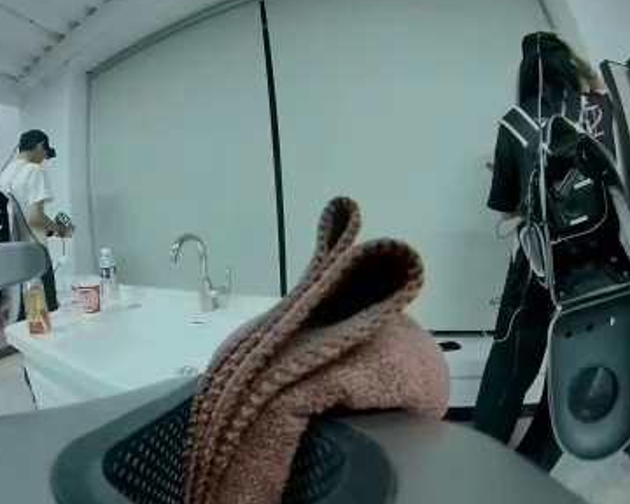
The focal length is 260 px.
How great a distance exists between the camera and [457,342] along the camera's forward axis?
53.48 inches

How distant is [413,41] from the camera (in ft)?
3.994

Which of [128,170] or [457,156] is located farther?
[128,170]

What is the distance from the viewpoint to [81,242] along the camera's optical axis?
162.5cm

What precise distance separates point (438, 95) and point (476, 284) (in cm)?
96.3

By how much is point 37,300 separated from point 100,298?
0.243 metres

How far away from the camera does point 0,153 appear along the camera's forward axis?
1665 mm

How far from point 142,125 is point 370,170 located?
1584 millimetres

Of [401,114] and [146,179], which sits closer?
[401,114]

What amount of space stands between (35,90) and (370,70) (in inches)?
125.37

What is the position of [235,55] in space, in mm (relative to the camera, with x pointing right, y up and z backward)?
(-425, 1230, -1362)

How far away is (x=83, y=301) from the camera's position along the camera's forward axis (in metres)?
0.627

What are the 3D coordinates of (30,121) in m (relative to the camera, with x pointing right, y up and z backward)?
(-2.806, 1.403, -1.529)

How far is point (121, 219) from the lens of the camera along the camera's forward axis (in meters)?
1.634

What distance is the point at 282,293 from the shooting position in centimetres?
149.1

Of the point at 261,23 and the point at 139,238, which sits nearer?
the point at 261,23

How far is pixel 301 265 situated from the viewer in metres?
1.458

